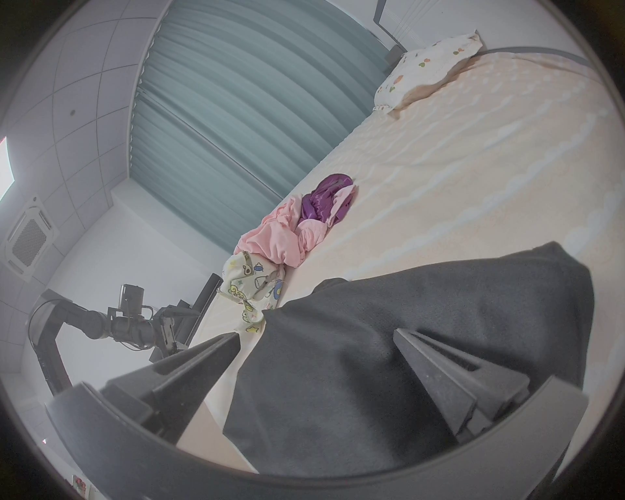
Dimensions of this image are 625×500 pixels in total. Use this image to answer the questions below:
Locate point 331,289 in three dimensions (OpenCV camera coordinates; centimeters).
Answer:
(1.9, 3.6, 15.7)

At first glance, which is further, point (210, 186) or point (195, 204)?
point (195, 204)

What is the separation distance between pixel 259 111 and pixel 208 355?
5.852 ft

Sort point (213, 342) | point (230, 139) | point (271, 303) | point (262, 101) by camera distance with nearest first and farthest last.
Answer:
point (213, 342) < point (271, 303) < point (262, 101) < point (230, 139)

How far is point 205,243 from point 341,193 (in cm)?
292.8

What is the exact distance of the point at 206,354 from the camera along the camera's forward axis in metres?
0.062

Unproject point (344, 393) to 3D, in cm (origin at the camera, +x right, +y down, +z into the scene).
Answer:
(2.1, 9.1, 8.8)

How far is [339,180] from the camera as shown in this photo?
0.371 meters

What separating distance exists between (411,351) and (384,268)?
0.105m

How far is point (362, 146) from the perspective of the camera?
0.506 metres

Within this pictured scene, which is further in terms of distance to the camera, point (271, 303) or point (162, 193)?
point (162, 193)

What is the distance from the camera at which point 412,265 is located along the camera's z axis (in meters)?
0.140

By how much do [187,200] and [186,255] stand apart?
0.870 m

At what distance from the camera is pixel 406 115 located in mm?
364

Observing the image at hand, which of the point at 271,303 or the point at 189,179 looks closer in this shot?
the point at 271,303

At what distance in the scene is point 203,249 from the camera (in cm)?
253.9

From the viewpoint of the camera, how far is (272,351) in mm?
177

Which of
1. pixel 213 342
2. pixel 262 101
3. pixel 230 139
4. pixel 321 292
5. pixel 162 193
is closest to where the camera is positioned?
pixel 213 342

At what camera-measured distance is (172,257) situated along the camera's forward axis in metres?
2.324

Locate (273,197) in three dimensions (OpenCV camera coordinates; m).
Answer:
(-0.441, -0.612, 1.855)

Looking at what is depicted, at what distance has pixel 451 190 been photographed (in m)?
0.143

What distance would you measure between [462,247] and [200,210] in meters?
2.826

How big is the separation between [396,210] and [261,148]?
1706mm
